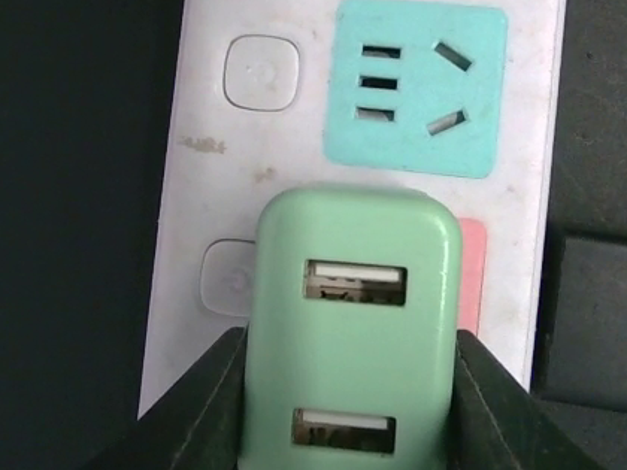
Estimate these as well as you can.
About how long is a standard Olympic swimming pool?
An Olympic swimming pool is 50 metres long.
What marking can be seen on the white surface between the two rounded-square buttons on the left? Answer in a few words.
A brownish smudge
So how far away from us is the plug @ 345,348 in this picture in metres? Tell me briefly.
Maybe 0.079 metres.
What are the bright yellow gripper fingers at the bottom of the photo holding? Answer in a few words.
The fingers are black, holding a green block
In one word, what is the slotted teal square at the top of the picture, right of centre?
Outlet
